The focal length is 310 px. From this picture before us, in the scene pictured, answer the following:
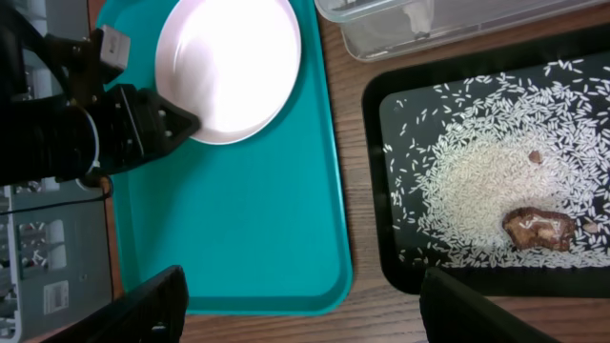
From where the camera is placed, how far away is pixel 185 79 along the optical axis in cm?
36.8

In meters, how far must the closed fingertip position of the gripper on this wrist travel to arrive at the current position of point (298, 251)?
0.237

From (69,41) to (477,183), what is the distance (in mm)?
373

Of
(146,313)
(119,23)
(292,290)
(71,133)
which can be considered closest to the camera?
(146,313)

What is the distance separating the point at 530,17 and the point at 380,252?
23.3 cm

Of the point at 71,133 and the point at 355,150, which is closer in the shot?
the point at 71,133

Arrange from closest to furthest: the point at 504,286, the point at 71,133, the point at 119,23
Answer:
the point at 71,133 < the point at 504,286 < the point at 119,23

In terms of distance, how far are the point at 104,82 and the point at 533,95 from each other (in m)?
0.377

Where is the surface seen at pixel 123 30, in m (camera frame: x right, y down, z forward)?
(-0.241, -0.188, 0.413)

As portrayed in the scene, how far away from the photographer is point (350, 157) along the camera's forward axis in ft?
1.008

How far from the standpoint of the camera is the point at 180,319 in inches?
3.61

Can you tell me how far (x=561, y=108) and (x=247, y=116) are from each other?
287 mm

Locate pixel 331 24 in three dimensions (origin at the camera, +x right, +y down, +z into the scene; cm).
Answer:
(2.9, -14.8, 31.3)

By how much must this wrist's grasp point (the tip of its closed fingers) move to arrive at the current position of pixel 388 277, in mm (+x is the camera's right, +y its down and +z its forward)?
(80, 65, 192)

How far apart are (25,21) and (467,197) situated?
0.360 metres

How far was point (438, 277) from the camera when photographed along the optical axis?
8.4cm

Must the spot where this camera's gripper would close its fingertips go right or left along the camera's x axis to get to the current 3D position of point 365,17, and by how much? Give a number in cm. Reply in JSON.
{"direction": "right", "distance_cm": 4.4}

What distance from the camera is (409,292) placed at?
0.284 meters

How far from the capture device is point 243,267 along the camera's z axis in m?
0.350

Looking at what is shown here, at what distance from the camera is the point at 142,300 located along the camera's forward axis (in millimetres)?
71

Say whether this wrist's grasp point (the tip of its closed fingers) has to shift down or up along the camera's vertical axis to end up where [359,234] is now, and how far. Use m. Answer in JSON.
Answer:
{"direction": "down", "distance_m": 0.029}

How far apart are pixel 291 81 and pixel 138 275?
31.9 cm

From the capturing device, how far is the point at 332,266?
314 millimetres

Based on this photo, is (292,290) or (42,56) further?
(292,290)

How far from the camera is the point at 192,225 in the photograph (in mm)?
375

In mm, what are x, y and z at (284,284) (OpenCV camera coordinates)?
(-19, 123, 332)
